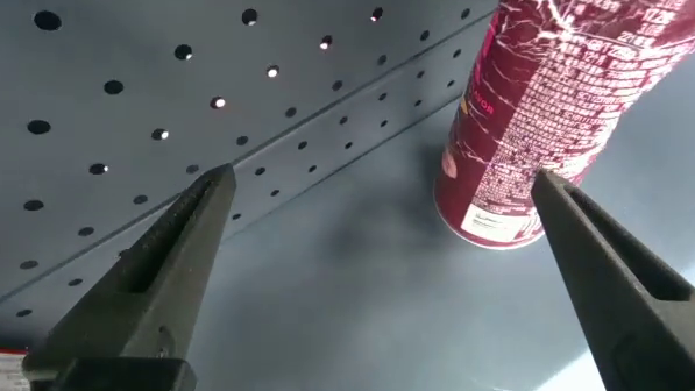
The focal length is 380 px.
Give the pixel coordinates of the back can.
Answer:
(564, 105)

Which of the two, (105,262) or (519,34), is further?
(105,262)

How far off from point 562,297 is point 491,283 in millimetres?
34

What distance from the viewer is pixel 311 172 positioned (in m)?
0.217

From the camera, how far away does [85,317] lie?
0.072 metres

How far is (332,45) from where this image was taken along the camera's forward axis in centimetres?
16.0

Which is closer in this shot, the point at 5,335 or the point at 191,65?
the point at 191,65

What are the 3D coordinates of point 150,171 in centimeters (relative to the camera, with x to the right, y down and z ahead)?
(-8.0, -1.0, 15.5)

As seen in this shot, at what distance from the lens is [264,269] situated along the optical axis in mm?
202

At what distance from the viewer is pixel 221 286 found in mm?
200

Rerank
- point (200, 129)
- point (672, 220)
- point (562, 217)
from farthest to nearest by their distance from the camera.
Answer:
point (672, 220)
point (200, 129)
point (562, 217)

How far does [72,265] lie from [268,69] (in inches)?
4.84

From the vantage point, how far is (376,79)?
0.627 ft

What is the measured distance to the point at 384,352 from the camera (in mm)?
174

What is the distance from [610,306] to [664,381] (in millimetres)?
18

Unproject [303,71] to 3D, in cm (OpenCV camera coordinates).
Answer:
(-1.9, -5.2, 16.1)

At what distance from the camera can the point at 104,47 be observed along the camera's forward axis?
0.112 metres

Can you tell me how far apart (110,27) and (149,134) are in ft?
0.138
